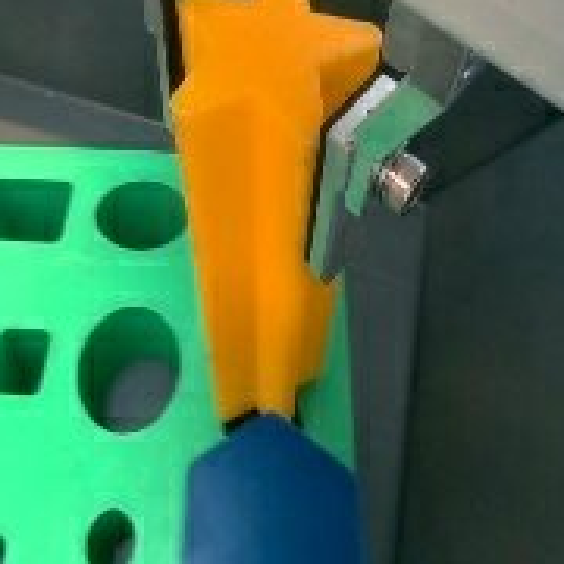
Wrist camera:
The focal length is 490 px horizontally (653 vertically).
<question>How far does the spot at column 412, row 556 lie from the point of view of this shot? Give it in inches. Just the number.</question>
<answer>10.2</answer>
<question>Looking at this photo, what's the depth of the spot at column 405, row 123? Give it in inches. Just the number.</question>
<answer>3.9</answer>
<question>Is the spot at column 227, row 390 set back farther from the camera than the spot at column 29, row 318?</question>
<answer>no</answer>
<question>How far is the spot at column 484, row 73 from me, looking through this camera? Give it in inches. Just the number.</question>
<answer>12.0</answer>
<question>Please tell me the depth of the spot at column 164, row 10 as seen from the camera. Give it in inches. Just the number.</question>
<answer>5.0</answer>
